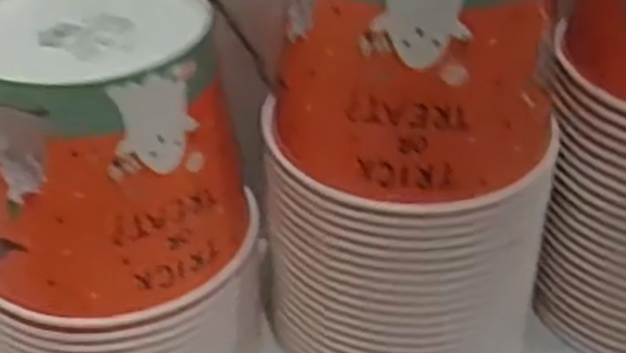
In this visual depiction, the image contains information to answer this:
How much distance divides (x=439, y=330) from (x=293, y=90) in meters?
0.168

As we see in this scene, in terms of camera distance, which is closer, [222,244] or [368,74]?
[368,74]

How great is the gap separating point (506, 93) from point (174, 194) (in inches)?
6.78

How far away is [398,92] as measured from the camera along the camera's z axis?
45.0cm

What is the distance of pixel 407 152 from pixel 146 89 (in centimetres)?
12.9

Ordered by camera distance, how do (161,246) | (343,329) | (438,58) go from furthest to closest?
(343,329)
(161,246)
(438,58)

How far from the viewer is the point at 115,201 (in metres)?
0.461

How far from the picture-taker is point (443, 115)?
0.453 m

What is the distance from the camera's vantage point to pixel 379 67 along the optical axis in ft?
1.464

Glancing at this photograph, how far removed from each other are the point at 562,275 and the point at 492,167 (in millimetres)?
131

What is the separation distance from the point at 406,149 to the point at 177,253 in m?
0.131

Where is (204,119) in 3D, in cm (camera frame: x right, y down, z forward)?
(-5.6, -2.9, 48.7)

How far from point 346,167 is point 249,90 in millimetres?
152

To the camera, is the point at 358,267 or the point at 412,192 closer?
the point at 412,192

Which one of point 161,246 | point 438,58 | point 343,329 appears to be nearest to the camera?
point 438,58

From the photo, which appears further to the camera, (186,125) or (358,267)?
(358,267)

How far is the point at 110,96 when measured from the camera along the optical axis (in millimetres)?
436

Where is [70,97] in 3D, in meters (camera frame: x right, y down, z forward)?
(-0.111, -0.036, 0.433)

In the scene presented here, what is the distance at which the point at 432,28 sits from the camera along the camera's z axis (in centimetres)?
43.0

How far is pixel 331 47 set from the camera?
451mm

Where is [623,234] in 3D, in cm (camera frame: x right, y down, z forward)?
(17.7, 3.3, 54.1)

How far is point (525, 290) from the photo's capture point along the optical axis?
562 mm

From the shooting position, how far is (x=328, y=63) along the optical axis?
1.498ft
